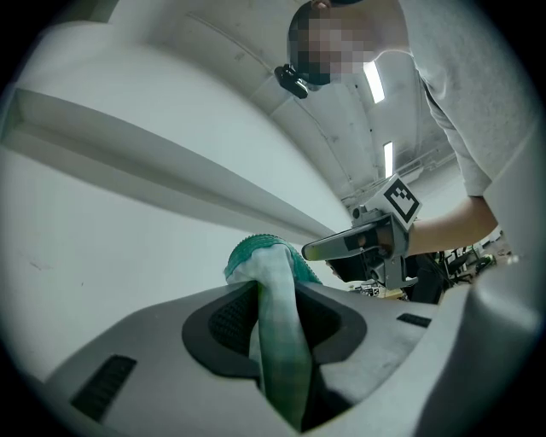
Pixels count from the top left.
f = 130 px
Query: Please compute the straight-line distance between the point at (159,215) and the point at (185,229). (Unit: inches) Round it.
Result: around 4 inches
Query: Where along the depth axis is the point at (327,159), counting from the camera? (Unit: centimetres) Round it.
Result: around 241 centimetres
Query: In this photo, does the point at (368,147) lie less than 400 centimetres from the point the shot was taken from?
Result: yes
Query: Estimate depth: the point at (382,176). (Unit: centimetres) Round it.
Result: around 313 centimetres
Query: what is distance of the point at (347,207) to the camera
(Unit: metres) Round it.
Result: around 4.23 metres
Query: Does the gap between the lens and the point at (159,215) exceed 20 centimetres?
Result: yes
